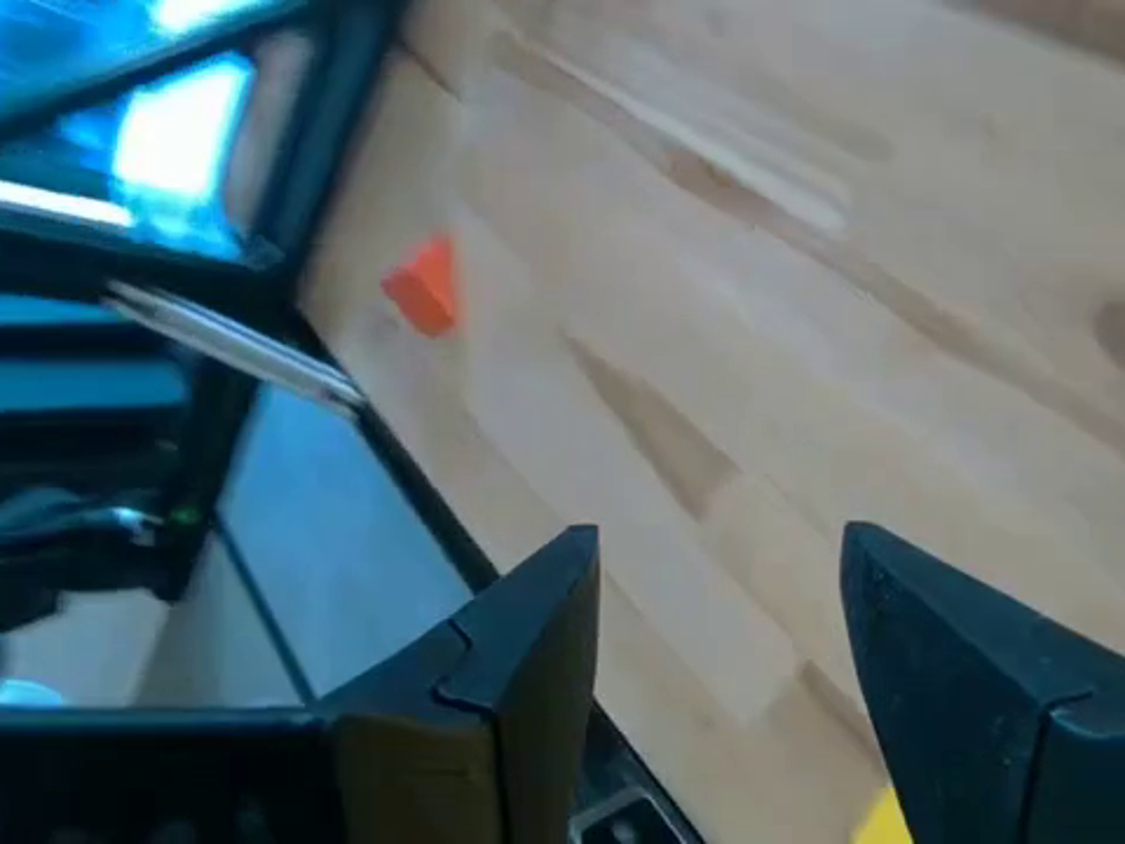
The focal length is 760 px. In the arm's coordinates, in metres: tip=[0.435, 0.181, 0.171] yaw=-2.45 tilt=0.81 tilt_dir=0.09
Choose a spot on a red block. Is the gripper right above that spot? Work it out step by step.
Red block: pixel (420, 284)
Going straight down, the gripper lands at: (1049, 509)
Error right in the picture ≈ -0.303 m
Error up in the picture ≈ 0.113 m
Picture right, in the arm's axes = (cos(yaw), sin(yaw)) = (cos(-2.45), sin(-2.45)) = (-0.770, -0.638)
Picture up, in the arm's axes = (-sin(yaw), cos(yaw)) = (0.638, -0.770)
Move = error right × picture right + error up × picture up = -0.303 × (-0.770, -0.638) + 0.113 × (0.638, -0.770) = (0.305, 0.106) m
Target = tip + move = (0.435, 0.181) + (0.305, 0.106) = (0.740, 0.287) m
Distance to move = √(0.305² + 0.106²) = 0.323 m
Lined up (within 0.02 m)? 0.323 ≥ 0.02, so no
